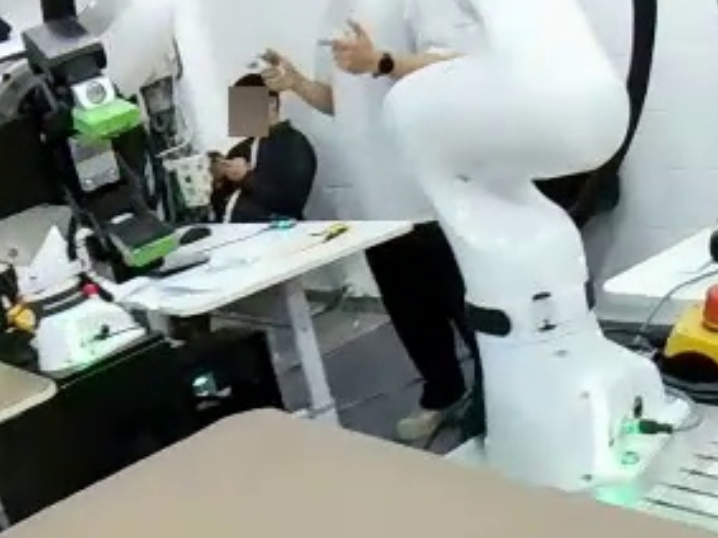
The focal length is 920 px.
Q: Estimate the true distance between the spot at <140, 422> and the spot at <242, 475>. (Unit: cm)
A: Approximately 131.1 centimetres
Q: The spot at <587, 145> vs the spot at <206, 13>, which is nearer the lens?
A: The spot at <587, 145>
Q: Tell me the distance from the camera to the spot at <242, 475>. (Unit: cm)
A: Approximately 70.0 centimetres
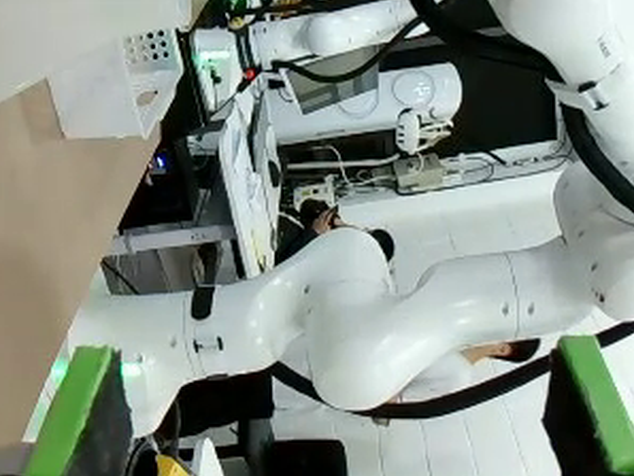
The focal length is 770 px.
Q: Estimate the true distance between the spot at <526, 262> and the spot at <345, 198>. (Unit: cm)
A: Approximately 445.3 centimetres
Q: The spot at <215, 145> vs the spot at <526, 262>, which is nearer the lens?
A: The spot at <526, 262>
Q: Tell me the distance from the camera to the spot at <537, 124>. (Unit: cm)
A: Approximately 517.7 centimetres
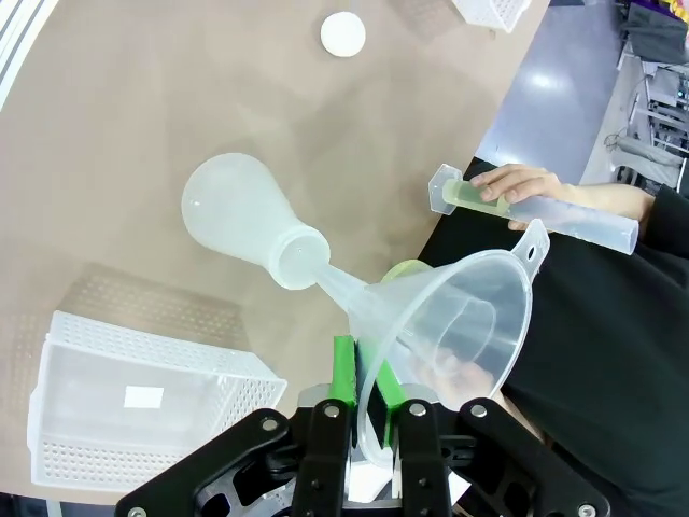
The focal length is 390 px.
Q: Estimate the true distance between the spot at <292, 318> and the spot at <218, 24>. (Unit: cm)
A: Approximately 37.0 centimetres
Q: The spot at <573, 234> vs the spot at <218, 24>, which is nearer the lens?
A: The spot at <218, 24>
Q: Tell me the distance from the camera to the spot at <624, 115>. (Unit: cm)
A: Approximately 293.1 centimetres
